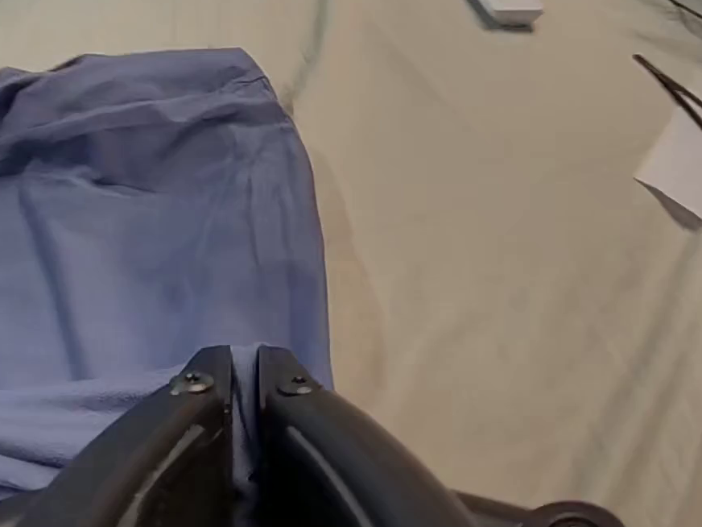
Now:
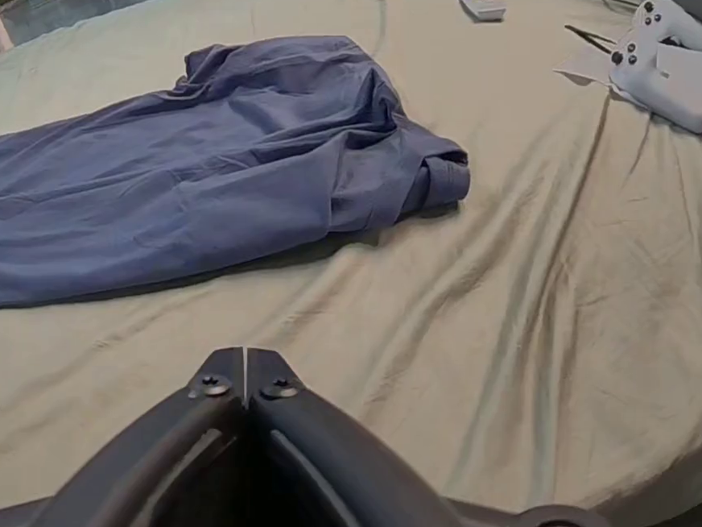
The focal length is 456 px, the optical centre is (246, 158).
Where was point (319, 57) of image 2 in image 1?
[177, 111]
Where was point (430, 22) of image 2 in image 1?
[406, 18]
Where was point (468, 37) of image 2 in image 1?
[476, 64]
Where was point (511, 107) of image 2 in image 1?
[565, 298]
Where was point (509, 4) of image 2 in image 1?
out of view
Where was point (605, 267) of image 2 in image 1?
out of view
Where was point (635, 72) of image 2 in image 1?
out of view
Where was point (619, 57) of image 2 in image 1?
out of view
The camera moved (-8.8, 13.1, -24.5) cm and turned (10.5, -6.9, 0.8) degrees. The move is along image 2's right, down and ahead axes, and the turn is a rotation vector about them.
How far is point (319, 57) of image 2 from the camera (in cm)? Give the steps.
Same point in image 1: (177, 111)
Lens distortion: small
Without the rotation = (177, 111) rotated by (-10.5, 6.9, -0.8) degrees = (233, 196)
Shift in y = 196 - 57 = 139 px
Pixels from centre = 196 - 158 = 38 px
Depth = (focal length · move down - pixels from centre · move ahead) / shift = (456 · 13.1 - 38 · (-24.5)) / 139 = (5973.6 - (-931)) / 139 = 6904.6 / 139 = 49.7 cm
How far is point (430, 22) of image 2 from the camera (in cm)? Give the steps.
Same point in image 1: (406, 18)
Lens distortion: too large to triangulate
Depth ≈ 55.9 cm
